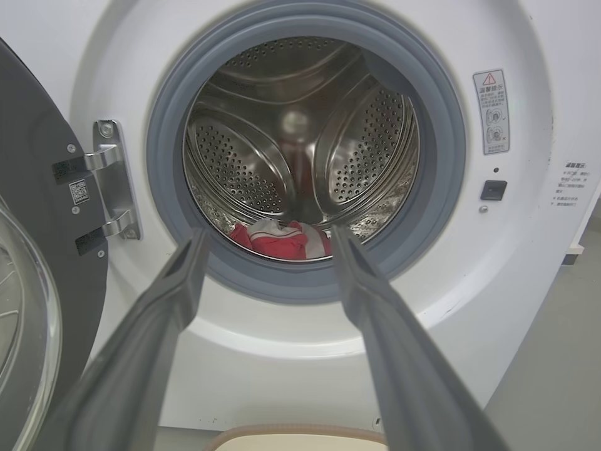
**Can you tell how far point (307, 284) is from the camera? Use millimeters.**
418 millimeters

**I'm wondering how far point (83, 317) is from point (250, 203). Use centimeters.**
51.7 centimeters

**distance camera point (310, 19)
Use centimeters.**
26.5 centimeters

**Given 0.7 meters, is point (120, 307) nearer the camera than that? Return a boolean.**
True

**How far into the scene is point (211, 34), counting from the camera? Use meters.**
0.270 meters

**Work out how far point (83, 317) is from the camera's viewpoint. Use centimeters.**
30.4 centimeters

